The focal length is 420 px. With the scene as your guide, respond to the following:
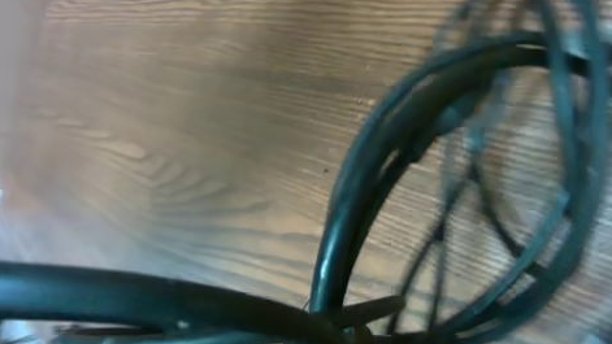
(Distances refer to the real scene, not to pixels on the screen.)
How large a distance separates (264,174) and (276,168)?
1.2 cm

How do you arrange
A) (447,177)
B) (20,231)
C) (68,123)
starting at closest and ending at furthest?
(447,177)
(68,123)
(20,231)

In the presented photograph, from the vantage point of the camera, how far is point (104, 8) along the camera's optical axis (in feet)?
1.858

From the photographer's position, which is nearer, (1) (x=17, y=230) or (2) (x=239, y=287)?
(2) (x=239, y=287)

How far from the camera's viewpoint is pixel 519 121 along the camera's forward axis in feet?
0.622

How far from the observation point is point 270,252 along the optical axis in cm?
28.3

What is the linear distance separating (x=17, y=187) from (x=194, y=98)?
1.503 feet

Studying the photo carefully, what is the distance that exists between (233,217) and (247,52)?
130mm

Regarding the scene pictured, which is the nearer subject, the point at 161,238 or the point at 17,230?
the point at 161,238

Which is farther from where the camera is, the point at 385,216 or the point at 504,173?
the point at 385,216

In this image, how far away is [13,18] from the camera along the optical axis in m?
0.717

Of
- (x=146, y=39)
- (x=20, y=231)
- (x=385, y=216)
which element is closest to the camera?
(x=385, y=216)

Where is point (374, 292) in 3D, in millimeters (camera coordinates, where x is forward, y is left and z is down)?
(224, -38, 66)

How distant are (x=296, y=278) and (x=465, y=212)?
0.116 m

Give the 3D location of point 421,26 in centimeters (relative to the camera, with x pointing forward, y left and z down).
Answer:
(23.6, -6.5, -8.2)

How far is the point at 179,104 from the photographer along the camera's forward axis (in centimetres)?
39.8

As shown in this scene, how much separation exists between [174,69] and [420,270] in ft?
1.027

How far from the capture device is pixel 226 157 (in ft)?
1.103

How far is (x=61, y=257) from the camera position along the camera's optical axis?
1.714 ft

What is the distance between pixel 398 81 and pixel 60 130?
52.0 centimetres

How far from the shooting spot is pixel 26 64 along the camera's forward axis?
0.741m

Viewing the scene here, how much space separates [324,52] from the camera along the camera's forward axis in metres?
0.285

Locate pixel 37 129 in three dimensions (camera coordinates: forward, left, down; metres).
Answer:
(0.664, 0.395, -0.062)
